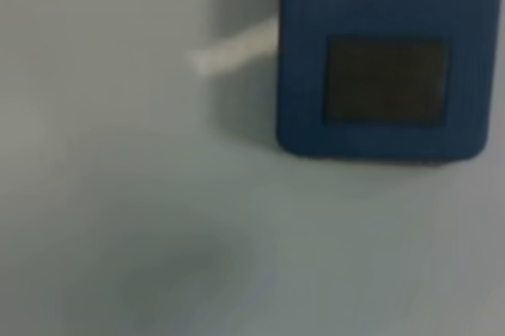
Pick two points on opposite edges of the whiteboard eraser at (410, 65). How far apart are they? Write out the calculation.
Real span ≈ 4.9 cm
Endpoints: (279, 61), (493, 69)
Apparent span = √((493 - 279)² + (69 - 61)²) = 214 px
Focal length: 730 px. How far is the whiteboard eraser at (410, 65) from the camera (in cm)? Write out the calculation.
Distance from the camera = focal length · real span / apparent span = 730 · 4.9 / 214 = 16.7 cm
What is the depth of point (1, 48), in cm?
18.1
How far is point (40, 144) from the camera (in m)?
0.18
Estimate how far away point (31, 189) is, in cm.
18.8
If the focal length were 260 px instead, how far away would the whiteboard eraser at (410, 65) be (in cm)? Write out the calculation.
Distance from the camera = focal length · real span / apparent span = 260 · 4.9 / 214 = 6.0 cm
